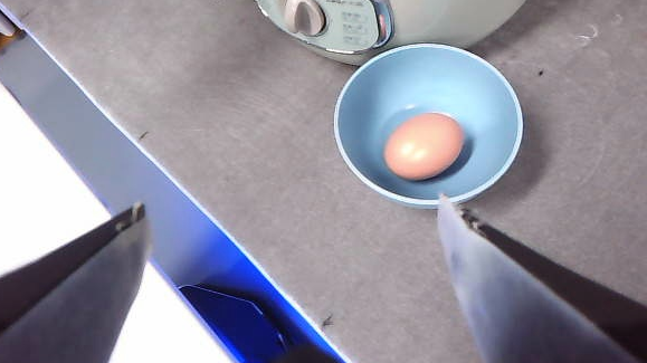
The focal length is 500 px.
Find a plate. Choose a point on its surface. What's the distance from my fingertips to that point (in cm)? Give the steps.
Where the fingertips would meet: at (298, 217), depth ≈ 13.4 cm
Plate: at (379, 94), depth ≈ 37.3 cm
Ahead = object depth − fingertip depth = 37.3 − 13.4 = 23.9 cm
Right of the fingertips ≈ 6.0 cm
Down from the fingertips ≈ -4.5 cm
Straight-line distance = √(ahead² + right² + down²) = √(23.9² + 6.0² + (-4.5)²) = 25.0 cm
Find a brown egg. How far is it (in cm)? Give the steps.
Position in the image: (425, 146)
Opposite edges: (389, 169), (458, 123)
Size in pixels = √((458 − 389)² + (169 − 123)²) = 83 px
True size ≈ 5.7 cm
Distance = focal length × true size ÷ size in pixels = 500 × 5.7 ÷ 83 = 34.3 cm
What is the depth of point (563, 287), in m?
0.090
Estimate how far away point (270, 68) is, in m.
0.440
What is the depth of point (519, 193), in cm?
35.2
